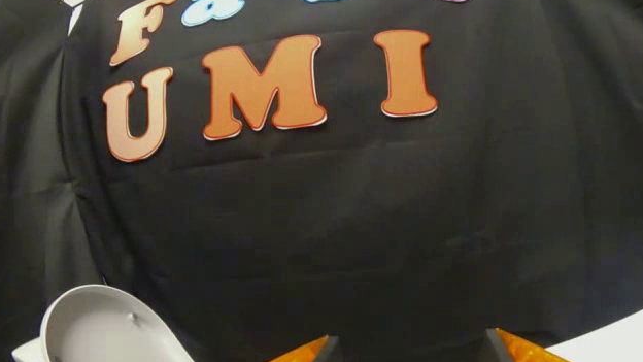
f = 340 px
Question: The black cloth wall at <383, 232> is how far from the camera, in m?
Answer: 0.982

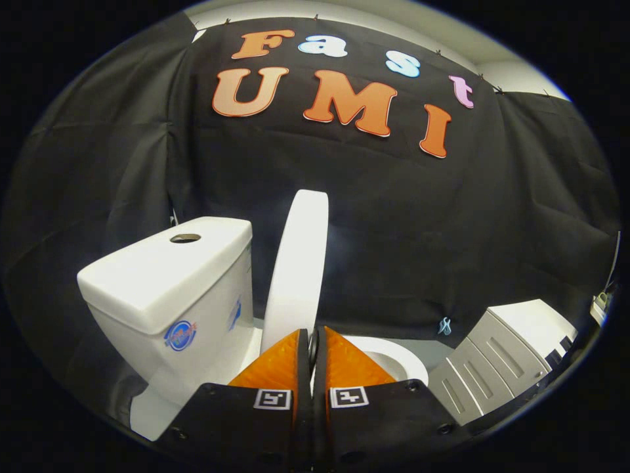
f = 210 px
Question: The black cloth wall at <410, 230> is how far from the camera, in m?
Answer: 0.976

